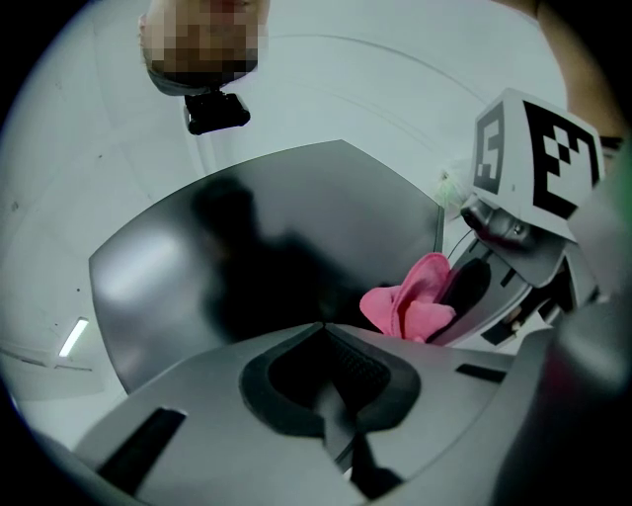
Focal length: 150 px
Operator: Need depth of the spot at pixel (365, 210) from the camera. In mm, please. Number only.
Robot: 231
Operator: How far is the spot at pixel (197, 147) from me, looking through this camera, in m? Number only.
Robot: 1.067
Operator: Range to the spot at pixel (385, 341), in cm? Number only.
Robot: 7.2
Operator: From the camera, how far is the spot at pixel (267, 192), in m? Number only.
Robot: 0.198
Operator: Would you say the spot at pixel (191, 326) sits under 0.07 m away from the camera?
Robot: no
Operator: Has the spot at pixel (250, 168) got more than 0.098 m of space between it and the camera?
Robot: yes
